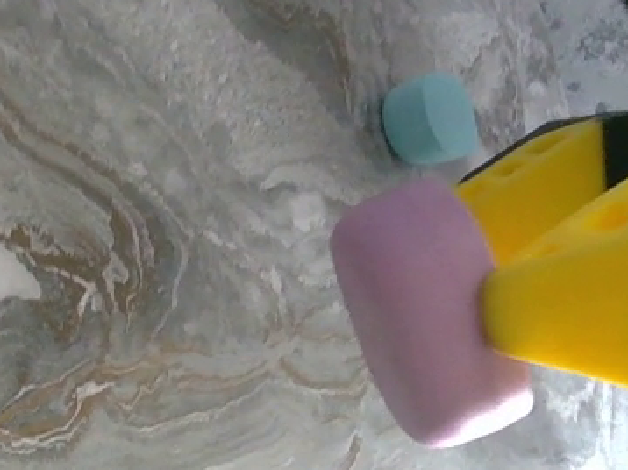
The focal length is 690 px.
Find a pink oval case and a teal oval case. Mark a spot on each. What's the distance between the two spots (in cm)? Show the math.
Pink oval case: pixel (430, 313), depth ≈ 13.4 cm
Teal oval case: pixel (430, 120), depth ≈ 30.5 cm
Difference across the image ≈ 8.6 cm
Depth difference = 30.5 − 13.4 = 17.1 cm
Straight-line distance = √(difference across the image² + depth difference²) = √(8.6² + 17.1²) = 19.1 cm
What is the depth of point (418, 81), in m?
0.312
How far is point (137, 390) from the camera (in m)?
0.182
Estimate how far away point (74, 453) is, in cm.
16.4
